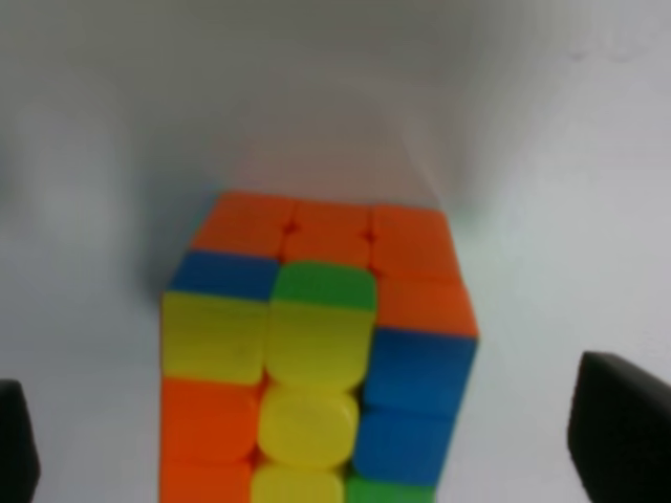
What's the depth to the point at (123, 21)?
15.3 centimetres
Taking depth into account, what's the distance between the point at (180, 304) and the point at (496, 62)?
9.3 centimetres
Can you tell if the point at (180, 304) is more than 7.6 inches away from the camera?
No
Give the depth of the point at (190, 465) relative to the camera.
14.0 centimetres
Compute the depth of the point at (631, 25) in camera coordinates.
15.0 centimetres
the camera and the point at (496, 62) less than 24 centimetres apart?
Yes
